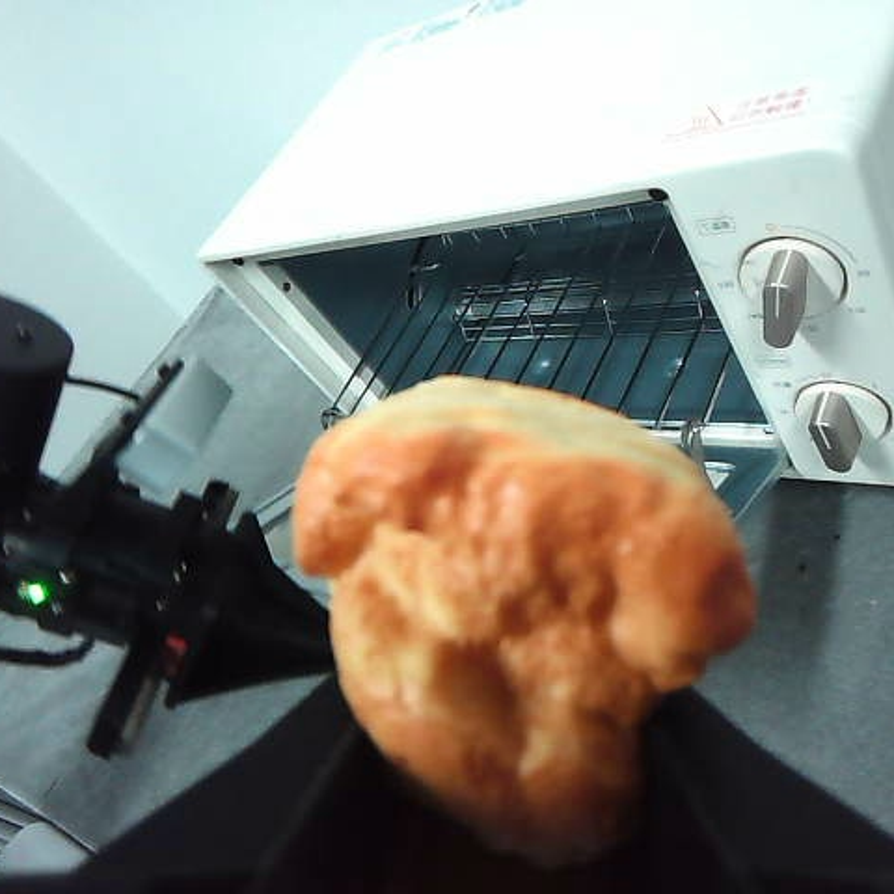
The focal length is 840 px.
Input: Looking at the golden-orange bread, how wide is it? Report lengths in millimeters.
Output: 43 mm.
Input: Between the open oven near (725, 131) and the golden-orange bread near (511, 606), how far is it? Report lengths in millimeters.
Output: 244 mm.
Input: The open oven and the golden-orange bread: which of them is farther from the lens?
Output: The open oven.
